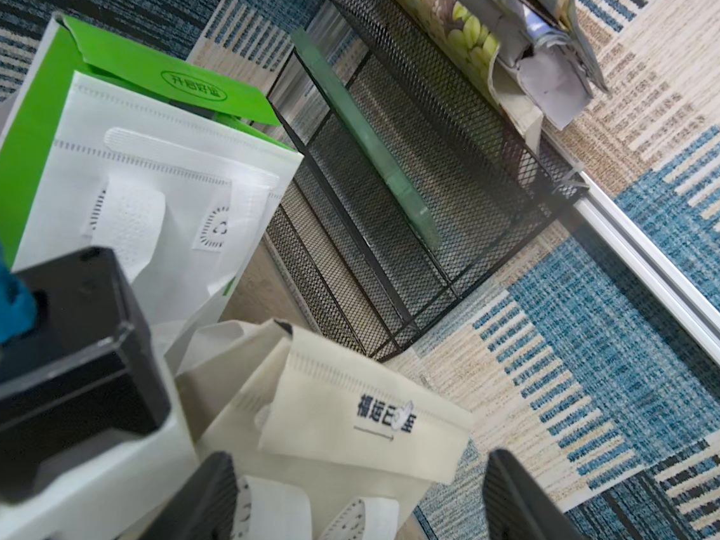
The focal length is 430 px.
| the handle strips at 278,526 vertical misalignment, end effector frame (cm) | down by 3.9 |
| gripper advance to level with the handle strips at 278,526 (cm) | 1.4 |
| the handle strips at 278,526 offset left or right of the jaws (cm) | left by 2.4 |
